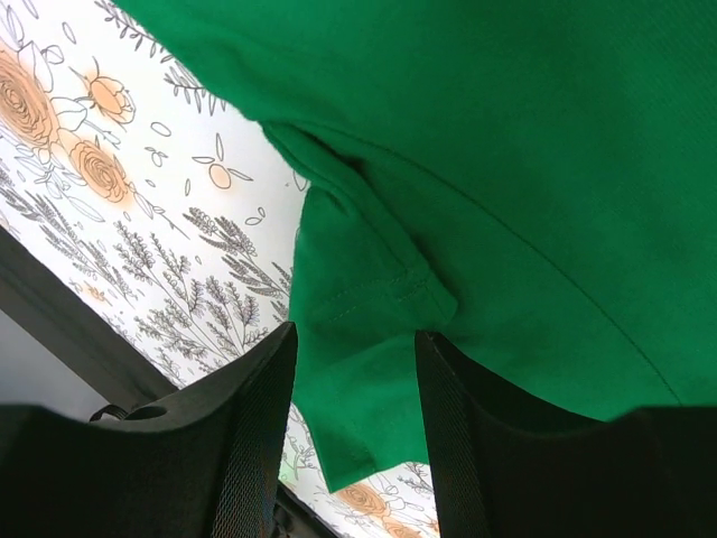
Right or left: which way to slide the gripper toward the green shirt near (506,157)?
Answer: Right.
